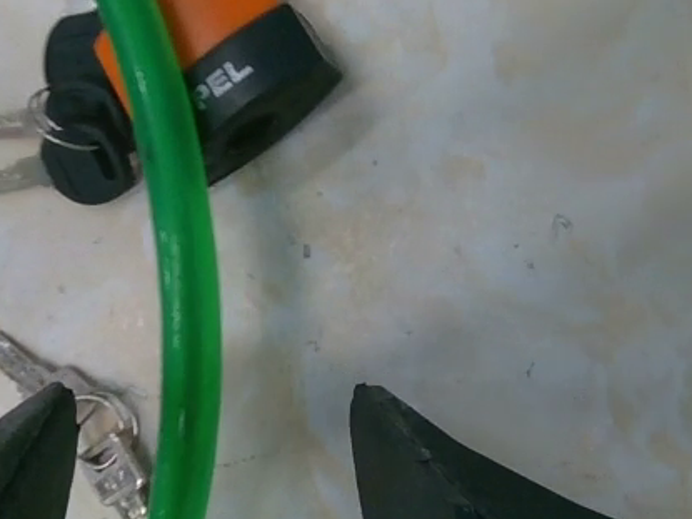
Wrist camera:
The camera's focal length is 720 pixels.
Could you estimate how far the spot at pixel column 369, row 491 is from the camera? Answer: 13.1cm
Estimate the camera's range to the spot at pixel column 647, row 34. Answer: 15.5cm
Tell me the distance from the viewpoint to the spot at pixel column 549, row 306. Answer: 15.9cm
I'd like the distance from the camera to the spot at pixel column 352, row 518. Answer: 16.8cm
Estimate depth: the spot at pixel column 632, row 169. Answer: 15.5cm
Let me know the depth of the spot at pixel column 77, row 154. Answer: 17.1cm
